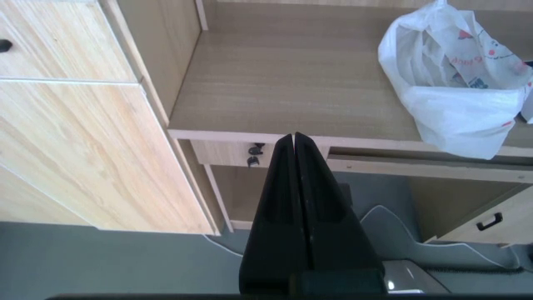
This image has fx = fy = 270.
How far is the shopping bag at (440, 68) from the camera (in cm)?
47.2
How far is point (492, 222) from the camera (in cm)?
68.3
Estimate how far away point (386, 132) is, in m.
0.444
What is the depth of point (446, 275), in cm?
88.4
